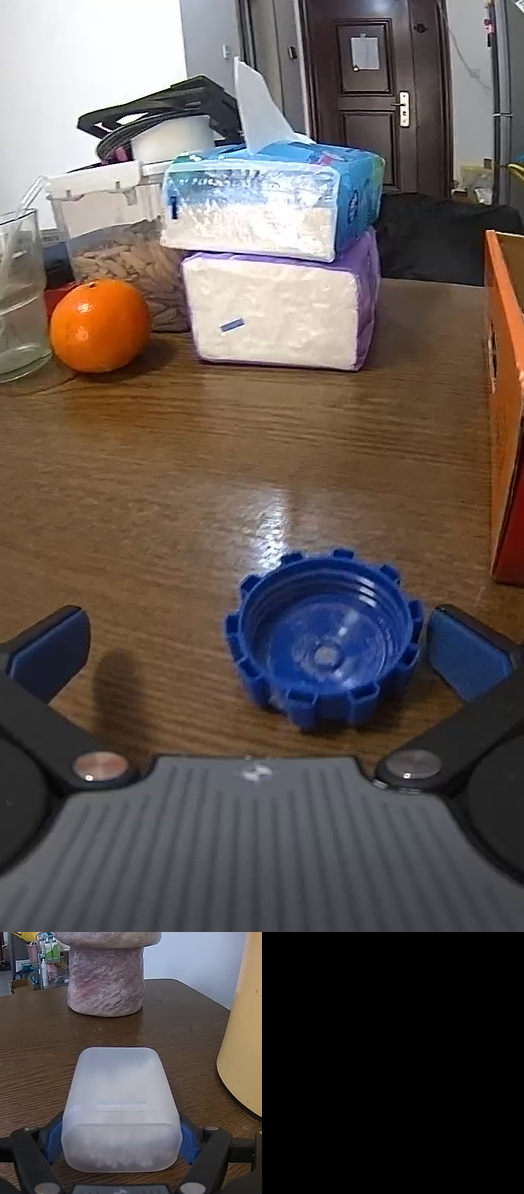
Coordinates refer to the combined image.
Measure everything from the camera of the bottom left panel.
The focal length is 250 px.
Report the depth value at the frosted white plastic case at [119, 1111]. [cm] Somewhere near 11.1 cm.
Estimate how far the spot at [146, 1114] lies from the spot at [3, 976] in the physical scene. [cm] Close to 368.1 cm.
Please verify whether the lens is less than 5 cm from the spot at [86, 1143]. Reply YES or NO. NO
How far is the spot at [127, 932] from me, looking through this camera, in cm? Its depth is about 24.4 cm.
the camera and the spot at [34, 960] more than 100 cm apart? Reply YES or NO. YES
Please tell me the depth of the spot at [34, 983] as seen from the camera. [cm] Depth: 188.8 cm.
